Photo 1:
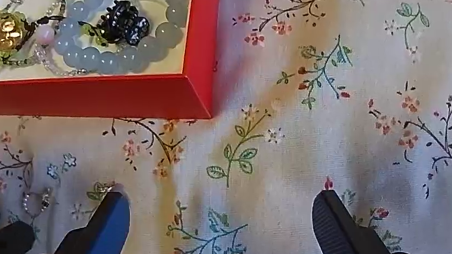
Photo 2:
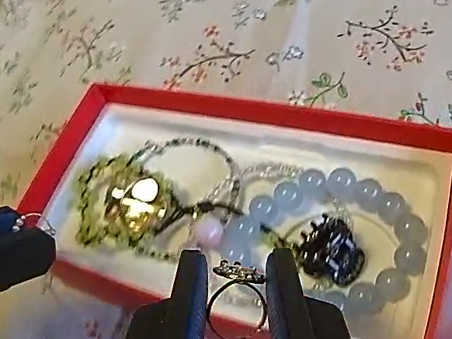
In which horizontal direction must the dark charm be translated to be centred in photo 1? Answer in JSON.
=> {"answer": "right"}
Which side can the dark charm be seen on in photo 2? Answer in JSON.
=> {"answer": "right"}
